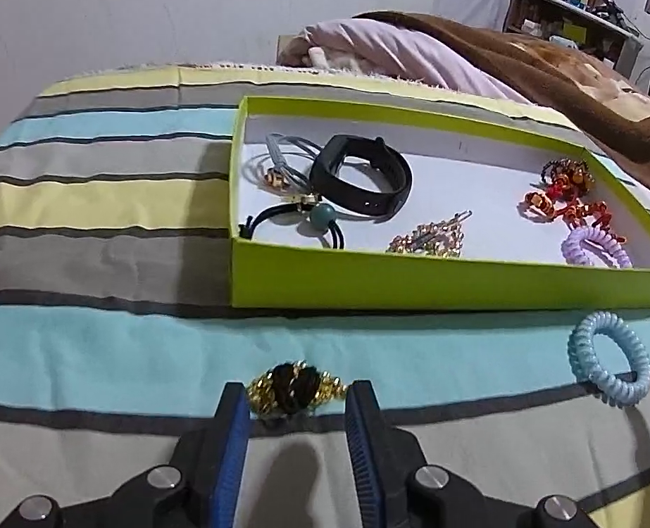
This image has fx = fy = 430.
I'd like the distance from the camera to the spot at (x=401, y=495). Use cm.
7.0 cm
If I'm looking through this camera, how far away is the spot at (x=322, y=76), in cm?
40.0 cm
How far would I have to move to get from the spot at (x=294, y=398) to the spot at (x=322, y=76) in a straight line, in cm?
34.8 cm
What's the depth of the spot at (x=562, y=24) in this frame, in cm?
191.0 cm
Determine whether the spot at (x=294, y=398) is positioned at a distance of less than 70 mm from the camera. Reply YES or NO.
NO
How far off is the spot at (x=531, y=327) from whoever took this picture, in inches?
7.5 in
